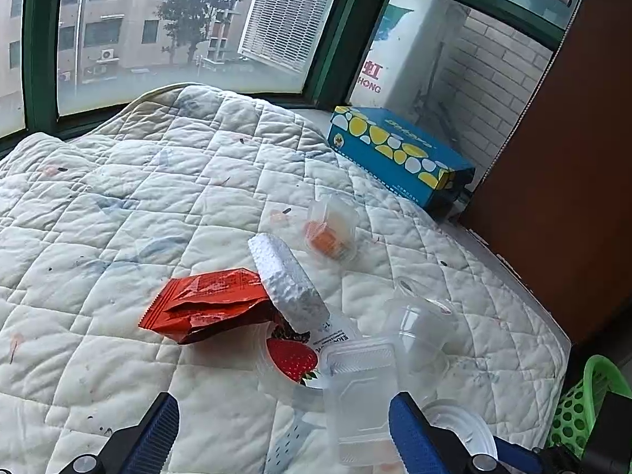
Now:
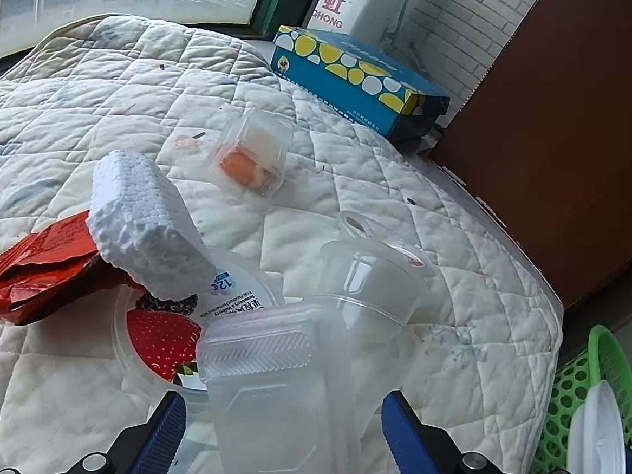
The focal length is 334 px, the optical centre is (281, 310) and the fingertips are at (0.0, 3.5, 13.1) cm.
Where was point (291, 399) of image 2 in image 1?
[380, 388]
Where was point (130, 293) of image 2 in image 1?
[266, 327]
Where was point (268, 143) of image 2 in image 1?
[343, 223]
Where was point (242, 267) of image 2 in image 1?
[335, 313]
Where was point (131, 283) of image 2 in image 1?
[278, 320]
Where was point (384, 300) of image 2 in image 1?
[426, 336]
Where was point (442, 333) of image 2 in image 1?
[465, 362]
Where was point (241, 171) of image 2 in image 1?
[325, 244]
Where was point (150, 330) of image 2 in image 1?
[283, 351]
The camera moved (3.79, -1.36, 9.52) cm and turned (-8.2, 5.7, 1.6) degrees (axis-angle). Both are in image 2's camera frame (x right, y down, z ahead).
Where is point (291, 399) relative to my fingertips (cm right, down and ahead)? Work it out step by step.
Same point in image 1: (380, 388)
Lens distortion: small
Without the rotation = (380, 388) rotated by (8.2, -5.7, -1.6) degrees = (344, 335)
Shift in y = 335 - 399 = -64 px
Pixels from centre = 335 - 310 = 25 px
Depth = (focal length * move down - pixels from centre * move ahead) / shift = (334 * (-1.36) - 25 * 9.52) / (-64) = (-454.24 - 238) / (-64) = -692.24 / (-64) = 10.8 cm
Right of the camera = (x - centre x) * depth / focal length = (291 - 281) * 10.8 / 334 = 0.3 cm
Down from the camera = (y - centre y) * depth / focal length = (399 - 310) * 10.8 / 334 = 2.9 cm
Offset = (right, down, depth) - fingertips = (0.3, 2.9, 10.8) - (0.0, 3.5, 13.1) = (0.3, -0.6, -2.3) cm
Between the fingers? maybe
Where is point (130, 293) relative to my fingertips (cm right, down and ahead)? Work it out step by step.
Same point in image 1: (266, 327)
Lens distortion: too large to triangulate
Depth: about 15.0 cm
Right of the camera: about -7.3 cm
Down from the camera: about -0.8 cm
Offset = (right, down, depth) - fingertips = (-7.3, -0.8, 15.0) - (0.0, 3.5, 13.1) = (-7.3, -4.3, 1.9) cm
Between the fingers? no
